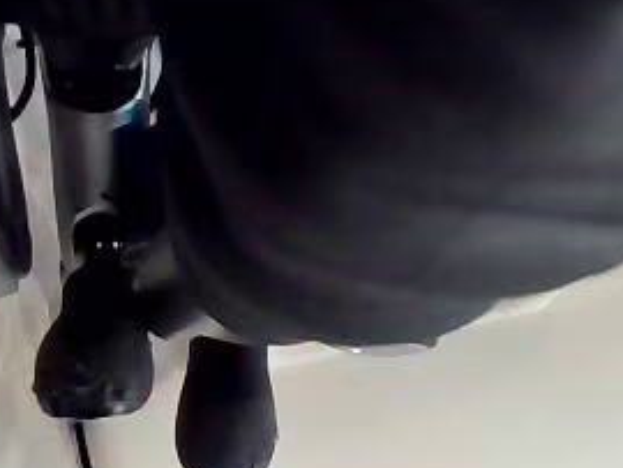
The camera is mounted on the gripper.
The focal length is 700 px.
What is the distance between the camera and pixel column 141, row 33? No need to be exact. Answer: 9 centimeters
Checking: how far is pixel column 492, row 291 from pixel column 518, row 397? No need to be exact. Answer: 13 centimeters
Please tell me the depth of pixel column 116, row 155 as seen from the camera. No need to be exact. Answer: 12 centimeters
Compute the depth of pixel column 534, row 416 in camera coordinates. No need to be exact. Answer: 19 centimeters
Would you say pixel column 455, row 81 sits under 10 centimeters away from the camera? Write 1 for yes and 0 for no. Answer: 1
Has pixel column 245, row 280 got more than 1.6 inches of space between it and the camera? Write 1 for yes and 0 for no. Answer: 1
